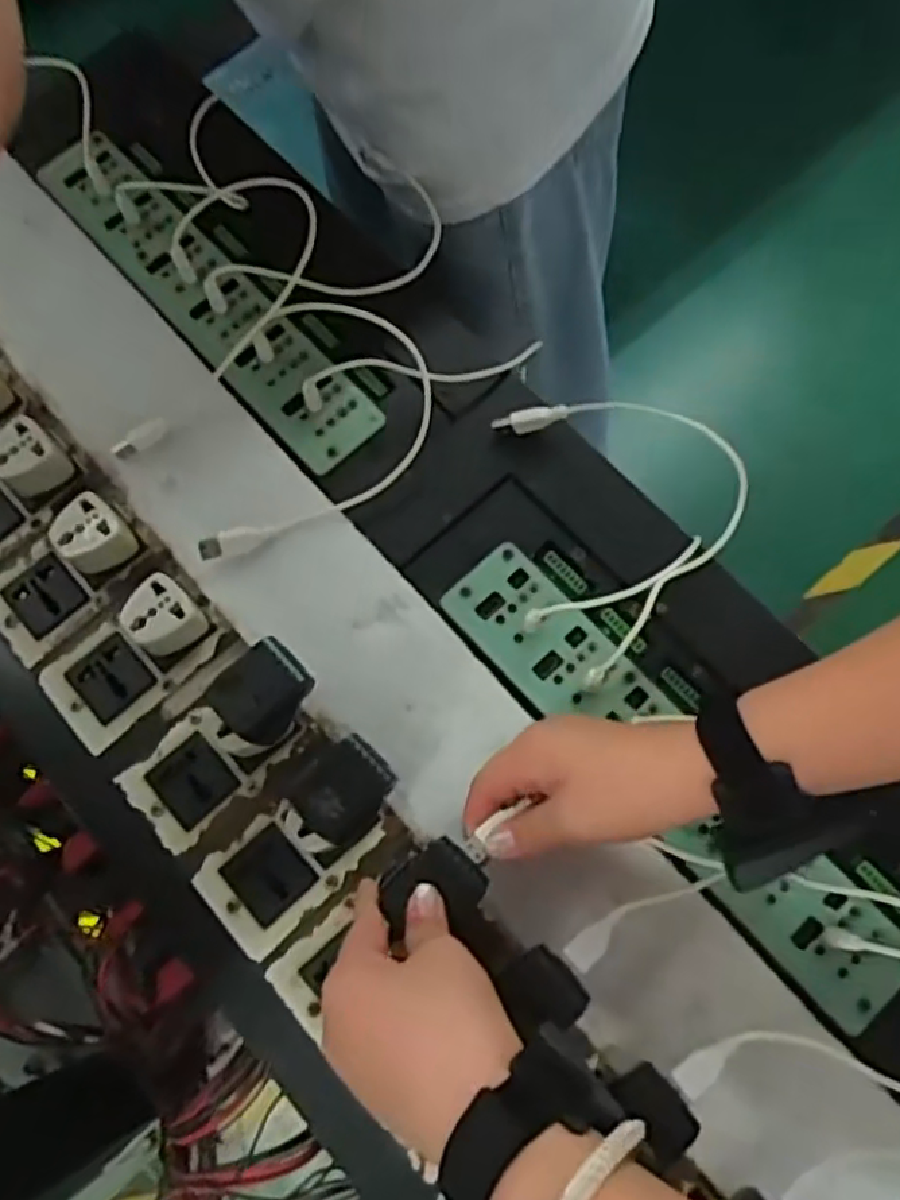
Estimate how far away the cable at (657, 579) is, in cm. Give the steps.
Endpoints: (594, 403), (594, 691)
Actual span ≈ 17.1 cm
Apparent span = 691 − 403 = 288 px
Focal length ≈ 870 px
Distance = focal length × actual span ÷ apparent span = 870 × 17.1 ÷ 288 = 51.7 cm
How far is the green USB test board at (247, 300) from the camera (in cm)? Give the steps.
Endpoints: (58, 155), (355, 452)
Actual span ≈ 28.5 cm
Apparent span = √((355 − 58)² + (452 − 155)²) = 420 px
Distance = focal length × actual span ÷ apparent span = 870 × 28.5 ÷ 420 = 59.0 cm
